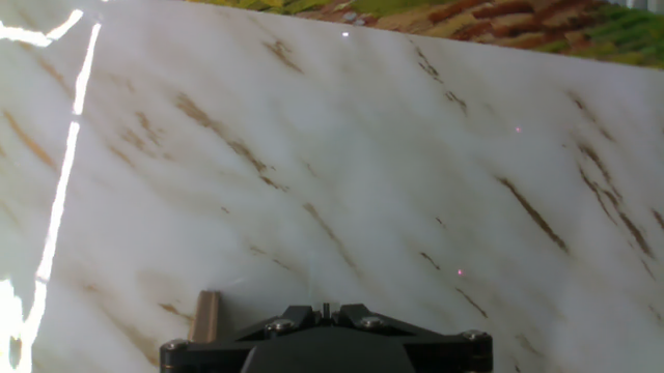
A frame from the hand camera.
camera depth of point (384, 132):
42 centimeters
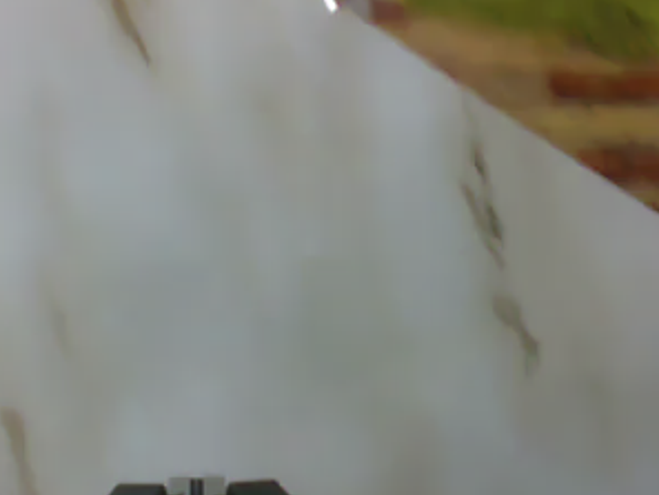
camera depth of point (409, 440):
32 centimeters
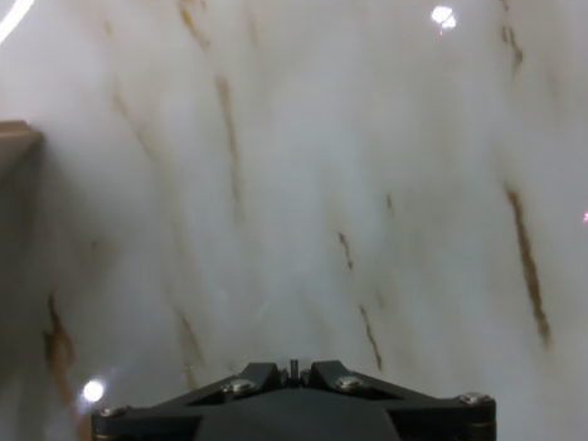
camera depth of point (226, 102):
33 centimeters
